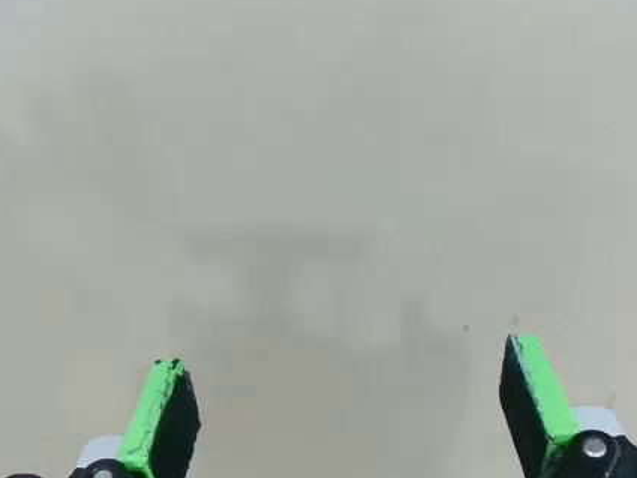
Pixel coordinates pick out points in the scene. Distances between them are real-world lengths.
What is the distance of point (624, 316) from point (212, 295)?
22.3 cm

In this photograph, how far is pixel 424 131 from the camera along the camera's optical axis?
0.882ft

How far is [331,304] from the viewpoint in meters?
0.255

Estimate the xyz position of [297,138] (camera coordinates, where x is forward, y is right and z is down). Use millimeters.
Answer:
(261, -10, -49)

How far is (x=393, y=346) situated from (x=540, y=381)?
0.148 m

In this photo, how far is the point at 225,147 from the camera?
0.257m

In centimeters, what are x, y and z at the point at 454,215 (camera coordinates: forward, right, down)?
(26.6, 6.8, -1.2)

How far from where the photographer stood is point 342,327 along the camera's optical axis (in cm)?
25.4

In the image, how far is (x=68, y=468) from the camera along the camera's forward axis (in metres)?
0.232

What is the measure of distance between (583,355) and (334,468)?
14.4 cm

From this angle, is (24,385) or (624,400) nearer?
(24,385)

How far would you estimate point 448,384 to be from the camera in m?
0.256

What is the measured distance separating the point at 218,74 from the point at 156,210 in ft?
0.245

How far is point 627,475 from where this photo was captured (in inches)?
3.29

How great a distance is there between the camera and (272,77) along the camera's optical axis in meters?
0.263

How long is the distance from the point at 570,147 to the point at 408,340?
141 mm

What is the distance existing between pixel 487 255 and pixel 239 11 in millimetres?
180

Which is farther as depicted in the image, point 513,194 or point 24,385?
point 513,194

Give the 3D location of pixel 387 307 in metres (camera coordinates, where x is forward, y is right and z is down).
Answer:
(0.257, 0.033, 0.033)

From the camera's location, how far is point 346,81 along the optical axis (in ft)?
0.876
